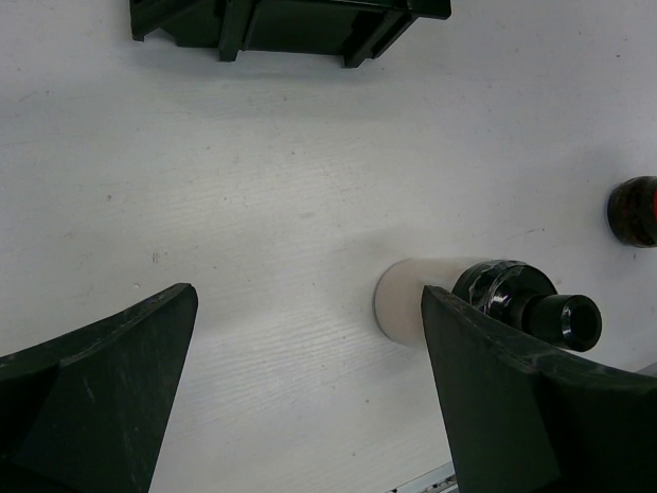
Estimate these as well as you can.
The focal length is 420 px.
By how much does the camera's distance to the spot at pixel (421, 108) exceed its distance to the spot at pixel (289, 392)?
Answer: It's 1.9 inches deeper.
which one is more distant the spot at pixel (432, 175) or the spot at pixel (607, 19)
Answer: I'd go with the spot at pixel (607, 19).
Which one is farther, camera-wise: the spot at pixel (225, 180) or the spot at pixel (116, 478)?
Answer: It's the spot at pixel (225, 180).
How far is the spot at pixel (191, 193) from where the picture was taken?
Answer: Estimated at 10.4 inches.
